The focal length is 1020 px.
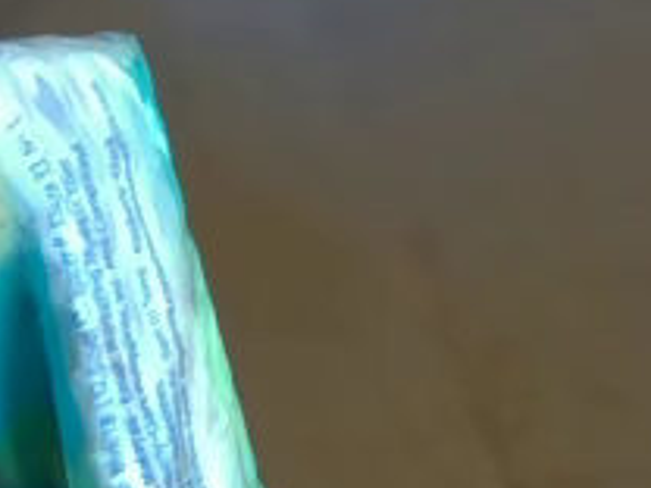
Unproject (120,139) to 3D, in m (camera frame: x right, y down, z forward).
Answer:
(-0.019, -0.009, 0.091)

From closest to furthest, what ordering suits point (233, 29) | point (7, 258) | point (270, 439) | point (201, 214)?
point (7, 258)
point (233, 29)
point (201, 214)
point (270, 439)

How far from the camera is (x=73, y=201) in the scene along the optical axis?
81mm

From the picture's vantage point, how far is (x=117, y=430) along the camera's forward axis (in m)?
0.08

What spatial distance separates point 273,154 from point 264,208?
0.01 metres

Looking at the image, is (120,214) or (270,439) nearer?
(120,214)

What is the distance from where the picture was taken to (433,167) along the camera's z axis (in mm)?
203

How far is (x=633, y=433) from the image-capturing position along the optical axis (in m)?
0.23

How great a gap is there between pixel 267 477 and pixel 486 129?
0.11m

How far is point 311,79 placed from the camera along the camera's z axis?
19.9cm

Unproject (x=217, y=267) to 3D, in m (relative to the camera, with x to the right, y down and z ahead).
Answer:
(-0.024, 0.005, 0.224)

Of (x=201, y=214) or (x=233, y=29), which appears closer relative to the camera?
(x=233, y=29)

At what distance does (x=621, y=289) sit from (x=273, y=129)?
0.245 ft

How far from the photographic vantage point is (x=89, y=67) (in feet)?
0.29

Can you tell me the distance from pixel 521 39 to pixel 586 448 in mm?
94

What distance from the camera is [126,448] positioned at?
7.8 centimetres

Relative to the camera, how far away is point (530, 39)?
187 mm

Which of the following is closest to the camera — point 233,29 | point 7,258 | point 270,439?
point 7,258

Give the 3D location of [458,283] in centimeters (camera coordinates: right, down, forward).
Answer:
(2.6, 0.8, 21.4)

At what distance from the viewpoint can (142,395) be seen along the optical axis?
3.24 inches

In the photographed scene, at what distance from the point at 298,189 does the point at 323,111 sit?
1.8 cm

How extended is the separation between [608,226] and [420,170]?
0.120 feet

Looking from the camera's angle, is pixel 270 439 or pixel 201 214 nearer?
pixel 201 214
